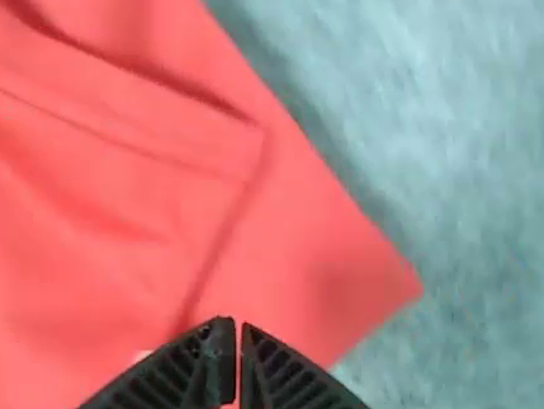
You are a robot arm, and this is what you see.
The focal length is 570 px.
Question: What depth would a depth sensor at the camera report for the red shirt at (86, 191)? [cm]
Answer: 18.1

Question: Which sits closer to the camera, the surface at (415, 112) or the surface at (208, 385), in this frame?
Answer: surface at (208, 385)

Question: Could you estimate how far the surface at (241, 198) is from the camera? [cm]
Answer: 18.9

